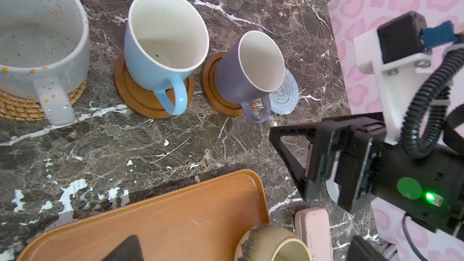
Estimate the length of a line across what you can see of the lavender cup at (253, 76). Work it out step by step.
True span ≈ 10.9 cm
Opposite edges: (233, 103), (278, 46)
Apparent span = √((278 - 233)² + (103 - 46)²) = 73 px
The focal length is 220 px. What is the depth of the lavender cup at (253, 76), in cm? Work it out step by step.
Depth = focal length · true span / apparent span = 220 · 10.9 / 73 = 32.8 cm
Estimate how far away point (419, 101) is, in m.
0.14
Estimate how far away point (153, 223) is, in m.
0.28
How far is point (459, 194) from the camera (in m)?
0.14
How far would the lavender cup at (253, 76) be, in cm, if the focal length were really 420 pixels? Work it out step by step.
Depth = focal length · true span / apparent span = 420 · 10.9 / 73 = 62.7 cm
